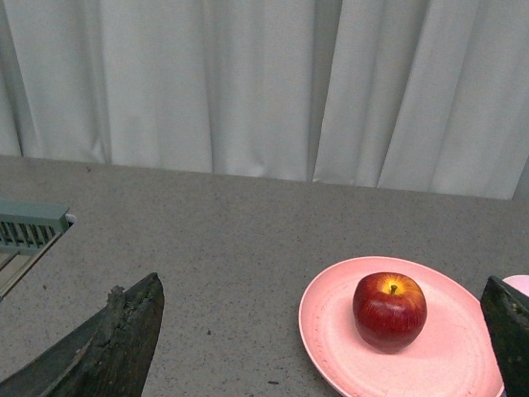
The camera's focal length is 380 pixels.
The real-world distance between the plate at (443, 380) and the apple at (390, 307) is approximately 99 millimeters.
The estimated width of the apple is 75 millimeters.
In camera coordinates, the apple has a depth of 385 millimeters.
